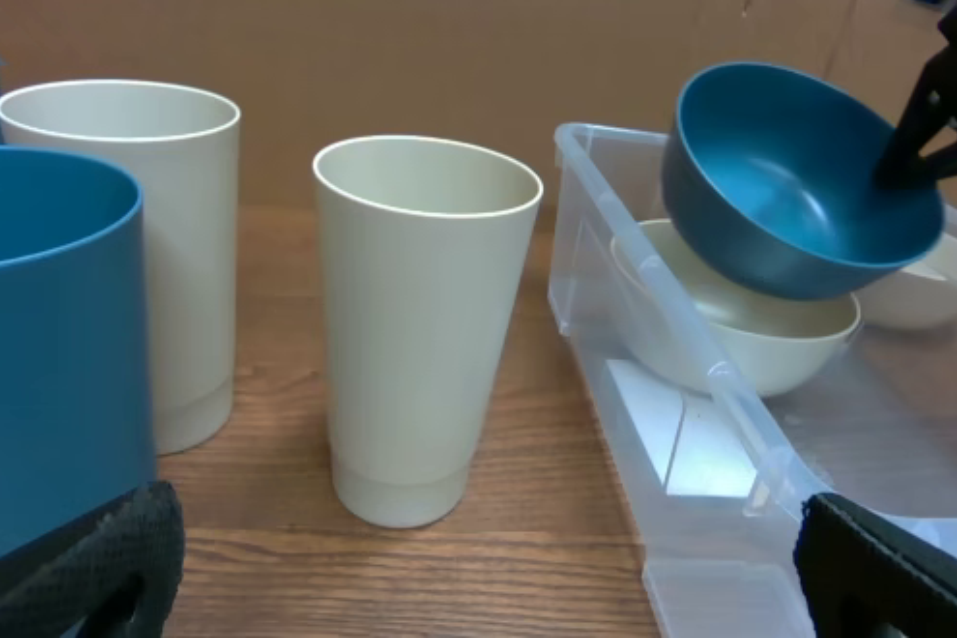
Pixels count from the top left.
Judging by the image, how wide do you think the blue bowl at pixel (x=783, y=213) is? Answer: In reality, the blue bowl at pixel (x=783, y=213) is 17.0 cm wide.
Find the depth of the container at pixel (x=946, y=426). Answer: The distance from the camera to the container at pixel (x=946, y=426) comes out to 43.0 cm.
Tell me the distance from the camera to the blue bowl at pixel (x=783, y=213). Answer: The blue bowl at pixel (x=783, y=213) lies at roughly 42.8 cm from the camera.
